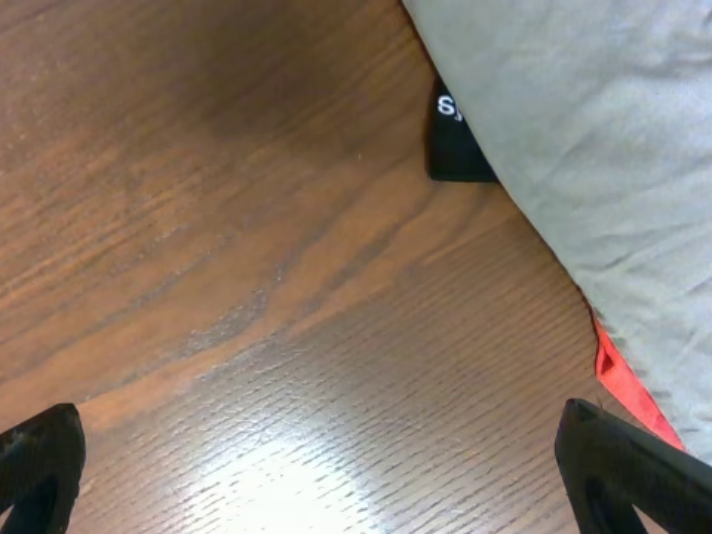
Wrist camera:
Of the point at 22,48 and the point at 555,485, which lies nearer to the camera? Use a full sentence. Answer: Looking at the point at 22,48 and the point at 555,485, what sits nearer the lens is the point at 22,48.
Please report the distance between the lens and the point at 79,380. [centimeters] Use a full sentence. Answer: The distance between the lens and the point at 79,380 is 21.7 centimeters.
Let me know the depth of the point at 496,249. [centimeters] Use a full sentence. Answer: From where the picture was taken, the point at 496,249 is about 24.0 centimeters away.
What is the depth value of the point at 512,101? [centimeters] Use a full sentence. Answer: From where the picture was taken, the point at 512,101 is about 22.2 centimeters away.
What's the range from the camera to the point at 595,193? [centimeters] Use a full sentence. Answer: Looking through the camera, the point at 595,193 is about 22.3 centimeters away.
